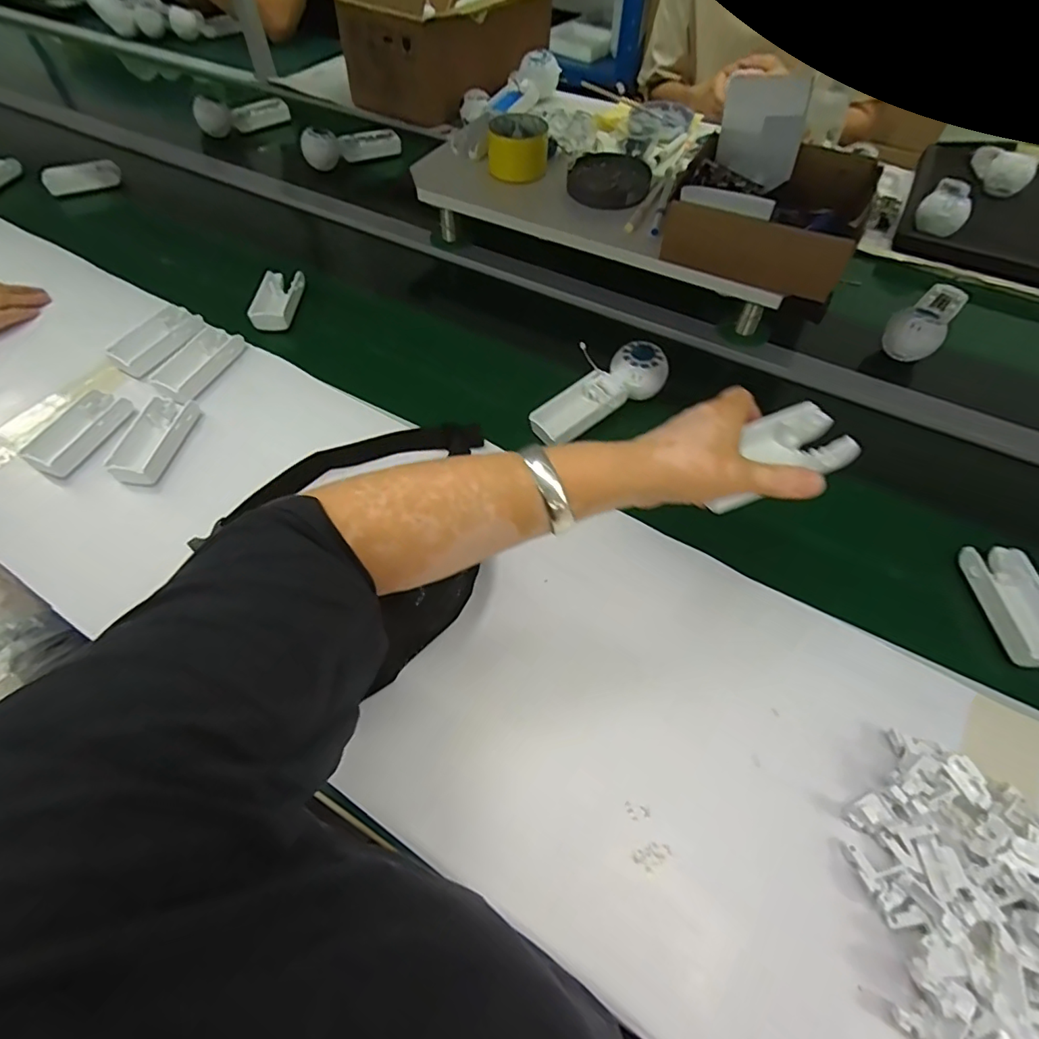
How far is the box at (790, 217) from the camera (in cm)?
65.2
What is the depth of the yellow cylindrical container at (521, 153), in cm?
77.9
